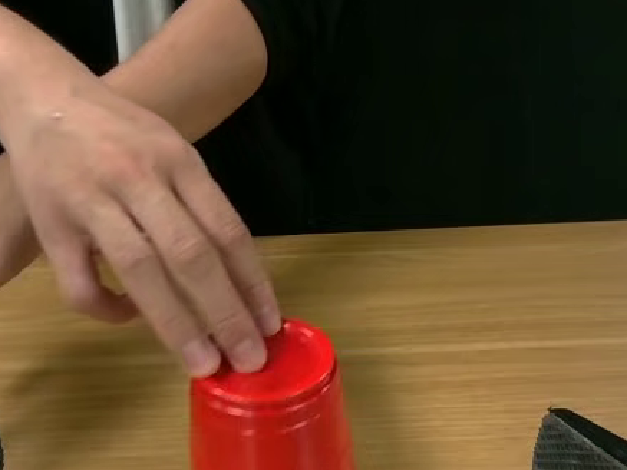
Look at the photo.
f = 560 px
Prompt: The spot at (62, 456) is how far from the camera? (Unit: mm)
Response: 332 millimetres

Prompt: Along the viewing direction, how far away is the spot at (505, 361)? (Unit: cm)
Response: 41.4 centimetres

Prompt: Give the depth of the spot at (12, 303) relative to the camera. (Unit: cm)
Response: 50.8 centimetres

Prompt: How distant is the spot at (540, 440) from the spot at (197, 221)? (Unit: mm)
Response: 173 millimetres

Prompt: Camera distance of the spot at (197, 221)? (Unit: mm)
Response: 240 millimetres

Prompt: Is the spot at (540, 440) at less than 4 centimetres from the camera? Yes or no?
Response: no

